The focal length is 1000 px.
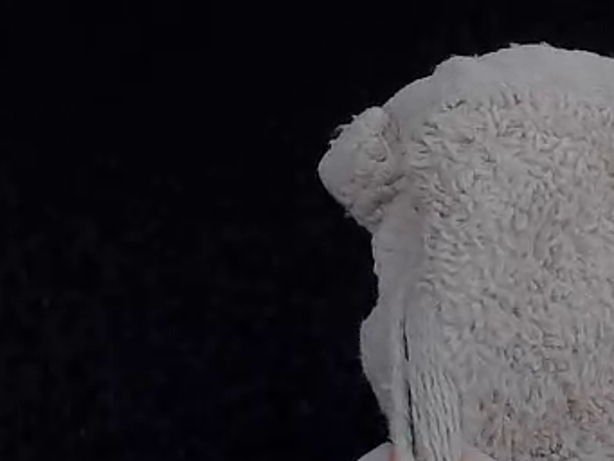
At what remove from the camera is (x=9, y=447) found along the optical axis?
0.188 meters

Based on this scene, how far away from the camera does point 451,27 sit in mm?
256

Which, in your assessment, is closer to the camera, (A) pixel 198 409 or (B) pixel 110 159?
(A) pixel 198 409

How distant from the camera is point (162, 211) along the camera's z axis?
8.64 inches

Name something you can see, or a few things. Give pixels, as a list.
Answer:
- towel [564,285]

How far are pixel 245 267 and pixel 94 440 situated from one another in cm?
5.0

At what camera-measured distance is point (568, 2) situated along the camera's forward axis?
10.49 inches

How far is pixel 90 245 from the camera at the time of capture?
21.4 centimetres

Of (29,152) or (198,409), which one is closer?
(198,409)

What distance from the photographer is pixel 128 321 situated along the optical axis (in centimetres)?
20.5

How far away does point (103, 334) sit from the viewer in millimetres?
203

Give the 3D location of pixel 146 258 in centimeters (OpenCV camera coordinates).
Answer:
(-3.5, 0.6, 21.3)

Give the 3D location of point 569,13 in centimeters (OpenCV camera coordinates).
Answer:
(7.2, -6.2, 26.4)

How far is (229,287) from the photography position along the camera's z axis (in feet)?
0.692

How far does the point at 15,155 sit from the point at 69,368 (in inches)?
2.25
